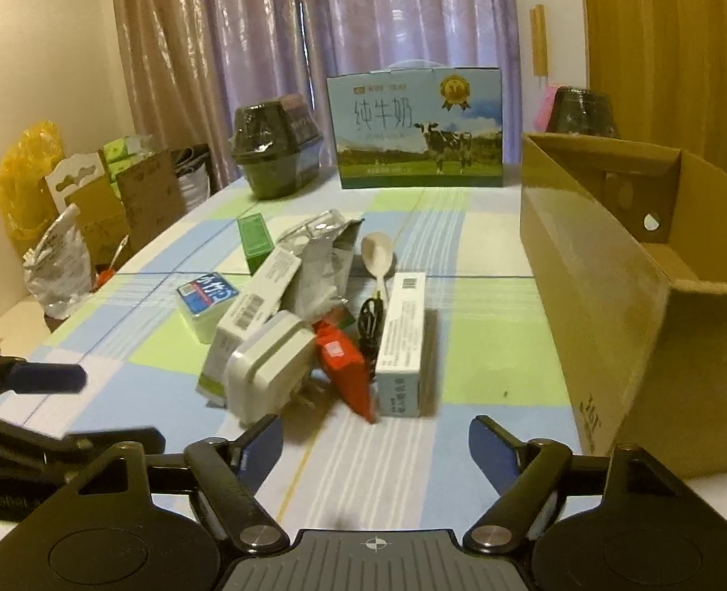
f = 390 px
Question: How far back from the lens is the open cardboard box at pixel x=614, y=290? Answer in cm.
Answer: Somewhere near 15.9 cm.

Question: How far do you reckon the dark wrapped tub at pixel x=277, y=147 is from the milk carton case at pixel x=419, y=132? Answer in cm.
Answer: Around 23.4 cm, point to point.

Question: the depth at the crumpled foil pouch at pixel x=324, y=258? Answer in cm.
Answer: Around 32.2 cm.

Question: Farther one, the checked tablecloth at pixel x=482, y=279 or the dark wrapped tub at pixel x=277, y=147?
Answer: The dark wrapped tub lies farther out.

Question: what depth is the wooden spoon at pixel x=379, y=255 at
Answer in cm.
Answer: Somewhere near 42.6 cm.

